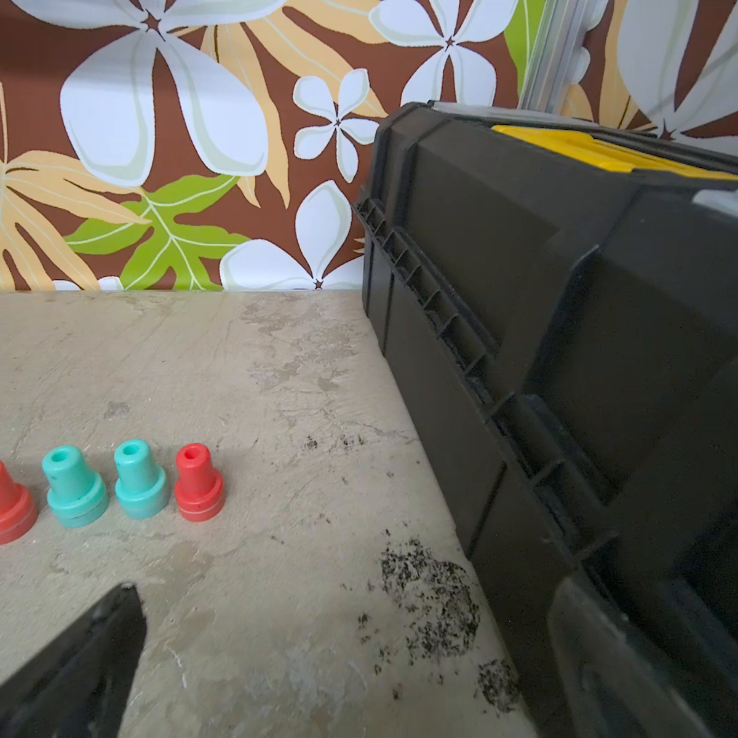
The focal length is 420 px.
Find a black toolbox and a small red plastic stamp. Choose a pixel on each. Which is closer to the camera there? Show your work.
Black toolbox: at (665, 375), depth ≈ 11.0 cm
Small red plastic stamp: at (202, 483), depth ≈ 22.4 cm
Depths: 11.0 < 22.4
Closer to the camera: black toolbox
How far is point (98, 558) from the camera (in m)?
0.212
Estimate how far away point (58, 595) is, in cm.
19.7
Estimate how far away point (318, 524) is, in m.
0.238
